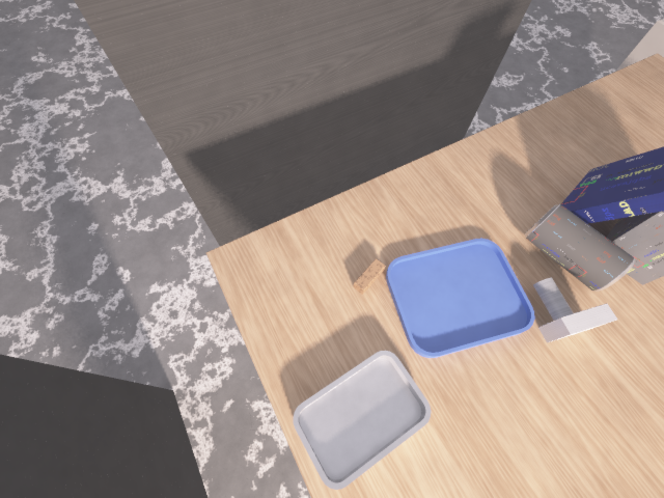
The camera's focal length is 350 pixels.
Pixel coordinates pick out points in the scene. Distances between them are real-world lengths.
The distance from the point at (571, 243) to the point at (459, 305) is 6.9 inches.
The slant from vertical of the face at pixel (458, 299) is 90°.
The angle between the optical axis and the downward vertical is 27°.
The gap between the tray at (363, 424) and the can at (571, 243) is 10.8 inches.
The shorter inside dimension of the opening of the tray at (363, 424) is 3.3 inches.
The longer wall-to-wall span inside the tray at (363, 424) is 5.3 inches.
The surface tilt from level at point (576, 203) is 63°.
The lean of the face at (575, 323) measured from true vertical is 90°.
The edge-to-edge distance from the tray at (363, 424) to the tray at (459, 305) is 1.2 inches.
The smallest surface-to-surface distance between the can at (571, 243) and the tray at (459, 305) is 1.7 inches.
